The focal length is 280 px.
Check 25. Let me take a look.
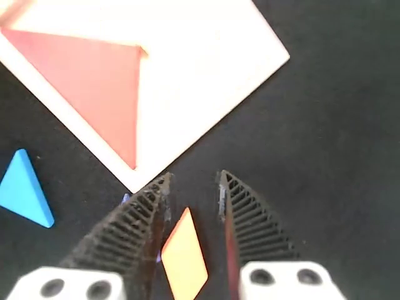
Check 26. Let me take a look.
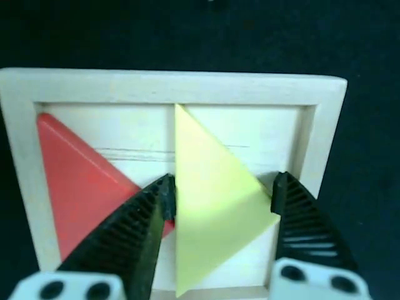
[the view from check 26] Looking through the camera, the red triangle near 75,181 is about 115 mm away.
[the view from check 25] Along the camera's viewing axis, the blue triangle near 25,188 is 159 mm out.
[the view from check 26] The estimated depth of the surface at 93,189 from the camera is 117 mm.
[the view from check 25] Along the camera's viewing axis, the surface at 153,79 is 162 mm out.
